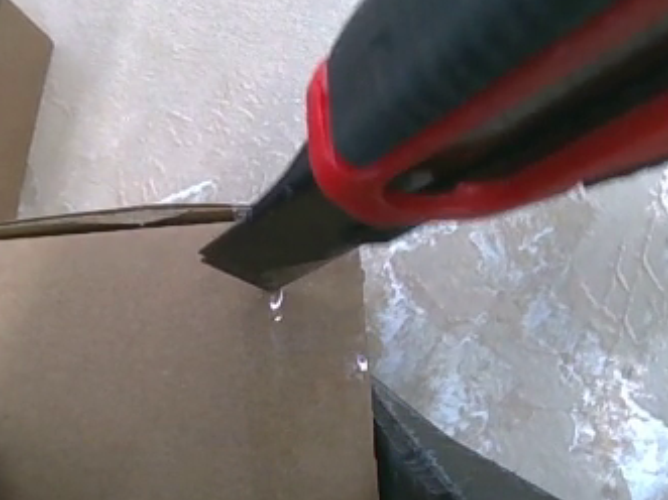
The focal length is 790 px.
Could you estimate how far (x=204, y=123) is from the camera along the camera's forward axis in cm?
22.5

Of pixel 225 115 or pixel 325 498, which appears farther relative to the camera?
pixel 225 115

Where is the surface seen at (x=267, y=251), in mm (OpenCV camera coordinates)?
(-8, 0, 96)

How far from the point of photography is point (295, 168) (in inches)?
3.03

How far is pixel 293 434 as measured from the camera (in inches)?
4.37

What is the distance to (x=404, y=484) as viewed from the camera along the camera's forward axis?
0.107 metres

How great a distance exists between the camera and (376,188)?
0.070m

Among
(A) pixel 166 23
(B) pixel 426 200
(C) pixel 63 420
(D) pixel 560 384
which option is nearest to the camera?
(B) pixel 426 200

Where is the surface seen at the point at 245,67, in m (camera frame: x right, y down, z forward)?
(-0.026, -0.053, 0.227)

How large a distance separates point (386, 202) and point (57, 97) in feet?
0.608

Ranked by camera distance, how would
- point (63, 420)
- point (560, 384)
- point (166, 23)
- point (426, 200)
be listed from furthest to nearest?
point (166, 23)
point (560, 384)
point (63, 420)
point (426, 200)

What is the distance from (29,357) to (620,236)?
15.8 centimetres

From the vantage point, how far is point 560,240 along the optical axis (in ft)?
0.703

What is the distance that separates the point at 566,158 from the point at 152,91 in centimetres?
18.1

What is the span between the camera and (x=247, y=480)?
0.109 meters

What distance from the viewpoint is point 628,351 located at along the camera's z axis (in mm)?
210

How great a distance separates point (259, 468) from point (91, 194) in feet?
0.455

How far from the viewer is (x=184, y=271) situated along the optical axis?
11.3 cm

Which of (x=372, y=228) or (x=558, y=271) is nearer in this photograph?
(x=372, y=228)

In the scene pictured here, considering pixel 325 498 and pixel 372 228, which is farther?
pixel 325 498

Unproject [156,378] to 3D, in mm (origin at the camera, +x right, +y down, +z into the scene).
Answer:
(-25, 18, 110)
